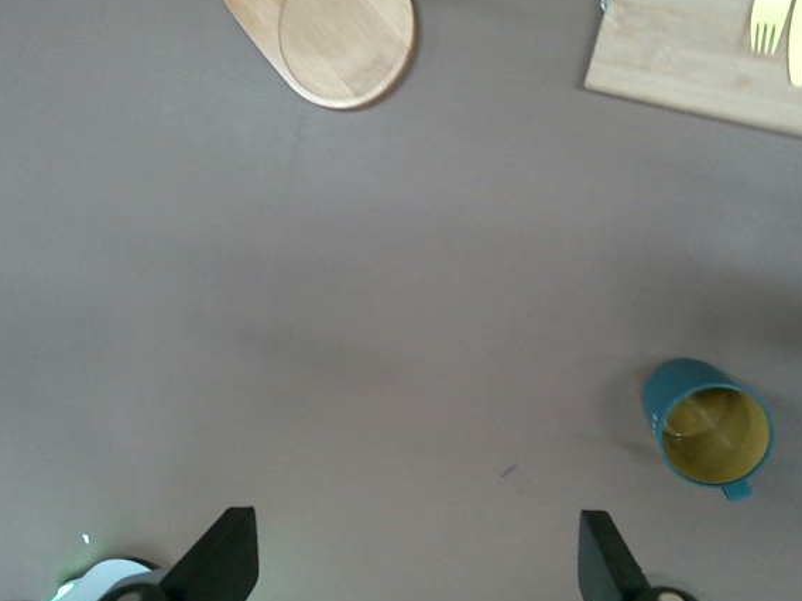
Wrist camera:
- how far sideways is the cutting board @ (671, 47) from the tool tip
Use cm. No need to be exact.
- Right: 19 cm.
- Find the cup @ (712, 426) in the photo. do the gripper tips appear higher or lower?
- Lower.
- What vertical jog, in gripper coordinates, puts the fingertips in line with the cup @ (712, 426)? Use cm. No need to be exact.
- Down: 4 cm.
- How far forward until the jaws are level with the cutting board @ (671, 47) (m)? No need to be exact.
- 0.30 m.
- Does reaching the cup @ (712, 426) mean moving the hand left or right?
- Right.
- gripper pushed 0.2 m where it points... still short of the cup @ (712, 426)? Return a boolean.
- True
